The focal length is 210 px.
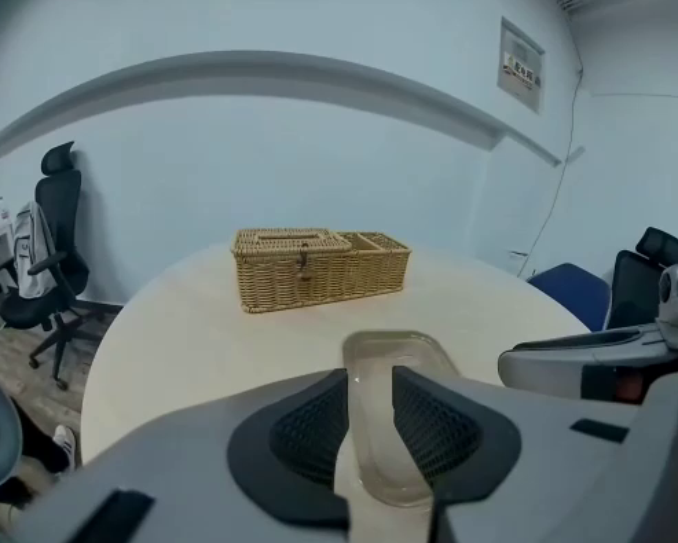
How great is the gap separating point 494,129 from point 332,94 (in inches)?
40.87

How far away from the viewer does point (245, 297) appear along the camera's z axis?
30.0 centimetres

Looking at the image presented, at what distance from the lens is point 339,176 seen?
3.374 ft

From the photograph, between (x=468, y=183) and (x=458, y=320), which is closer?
(x=458, y=320)

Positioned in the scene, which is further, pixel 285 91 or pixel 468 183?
pixel 468 183

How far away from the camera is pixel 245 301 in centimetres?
30.3

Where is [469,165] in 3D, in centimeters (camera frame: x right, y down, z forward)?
(81.1, -68.2, 107.4)

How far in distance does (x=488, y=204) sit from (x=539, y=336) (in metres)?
1.21

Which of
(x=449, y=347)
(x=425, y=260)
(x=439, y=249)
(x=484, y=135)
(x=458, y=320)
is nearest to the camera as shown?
(x=449, y=347)

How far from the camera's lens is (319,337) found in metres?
0.28

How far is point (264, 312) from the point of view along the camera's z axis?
12.46 inches

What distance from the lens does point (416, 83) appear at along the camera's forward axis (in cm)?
74.4

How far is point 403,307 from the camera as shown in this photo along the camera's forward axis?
35.8cm

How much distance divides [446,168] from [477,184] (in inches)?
11.24

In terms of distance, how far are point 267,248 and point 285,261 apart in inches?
1.23

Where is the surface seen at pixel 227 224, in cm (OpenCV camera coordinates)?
(-59.6, -24.6, 104.7)

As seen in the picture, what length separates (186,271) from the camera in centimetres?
40.5
